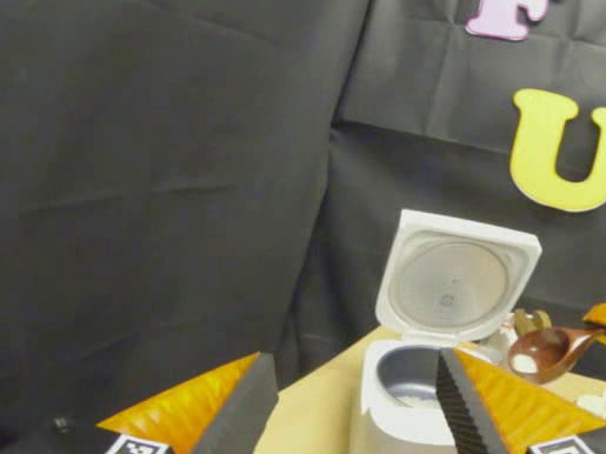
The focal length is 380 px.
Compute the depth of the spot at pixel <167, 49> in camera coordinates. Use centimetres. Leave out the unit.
66.4
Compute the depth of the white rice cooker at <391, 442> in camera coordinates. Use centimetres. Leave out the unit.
39.6
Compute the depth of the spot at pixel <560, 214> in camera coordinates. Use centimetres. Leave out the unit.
85.8
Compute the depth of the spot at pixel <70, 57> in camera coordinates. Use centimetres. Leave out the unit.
50.9
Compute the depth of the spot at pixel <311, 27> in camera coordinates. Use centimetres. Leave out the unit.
96.9
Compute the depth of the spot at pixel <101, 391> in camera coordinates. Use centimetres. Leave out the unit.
73.1
